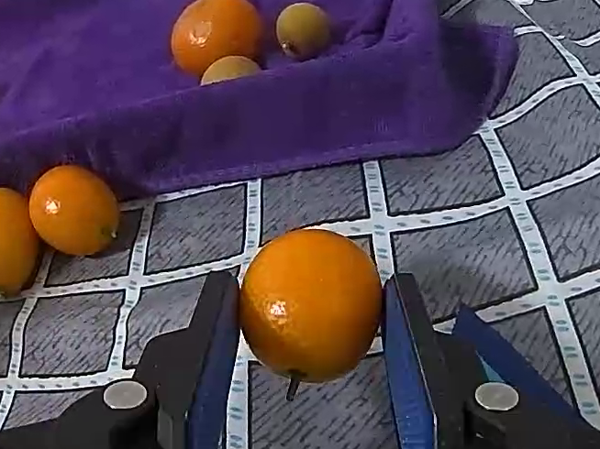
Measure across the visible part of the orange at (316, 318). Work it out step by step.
Physical size ≈ 3.2 cm
Opposite edges: (284, 233), (339, 377)
Size in the image = sqrt((339 - 284)^2 + (377 - 233)^2) = 154 px
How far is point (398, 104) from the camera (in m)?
0.184
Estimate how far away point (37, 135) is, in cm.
19.5
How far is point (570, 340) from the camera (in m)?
0.125
